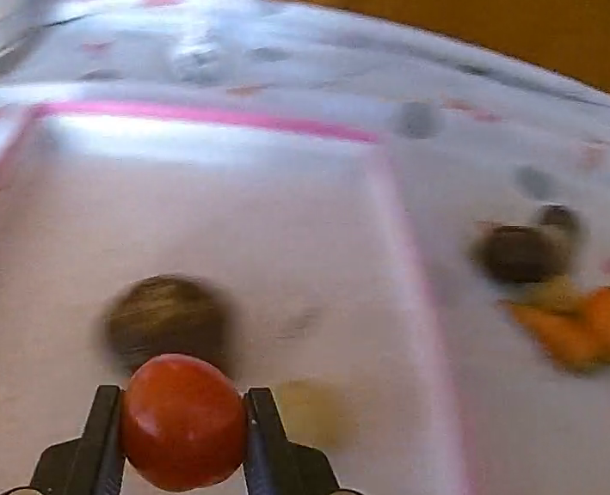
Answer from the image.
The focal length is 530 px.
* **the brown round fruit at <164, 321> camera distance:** 0.17 metres
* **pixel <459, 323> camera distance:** 0.24 metres
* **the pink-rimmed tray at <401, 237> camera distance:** 0.23 metres
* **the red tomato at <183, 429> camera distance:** 0.10 metres
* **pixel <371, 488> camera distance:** 0.17 metres
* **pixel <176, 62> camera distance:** 0.34 metres
